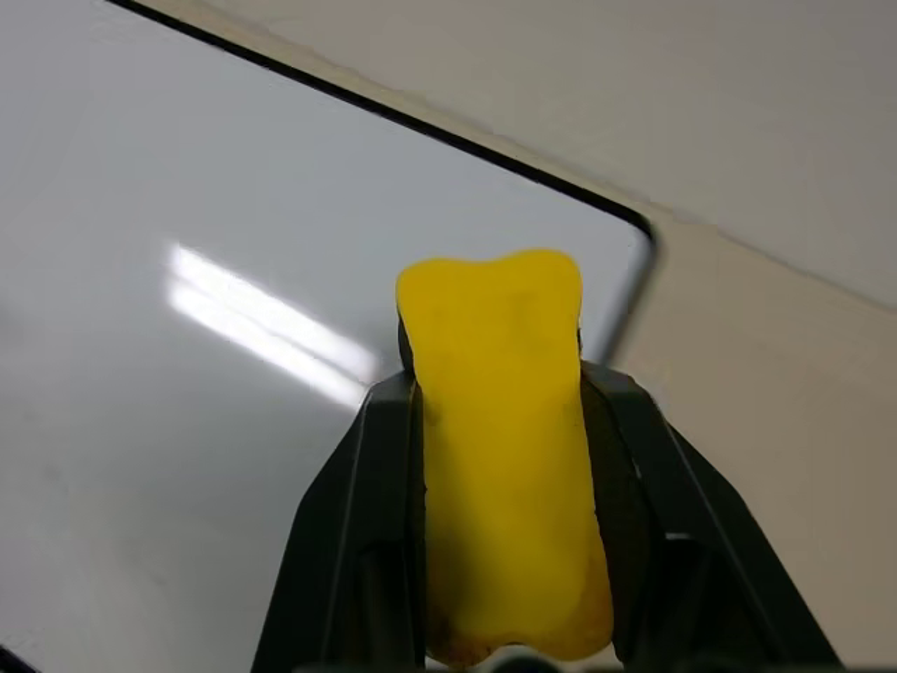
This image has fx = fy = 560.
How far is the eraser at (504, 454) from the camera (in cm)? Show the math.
True span ~ 6.3 cm
Endpoints: (486, 261), (522, 642)
Apparent span = sqrt((522 - 486)**2 + (642 - 261)**2) = 383 px
Distance from the camera = focal length * true span / apparent span = 560 * 6.3 / 383 = 9.2 cm
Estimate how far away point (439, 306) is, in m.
0.099
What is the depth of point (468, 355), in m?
0.094
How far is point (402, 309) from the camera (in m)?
0.100
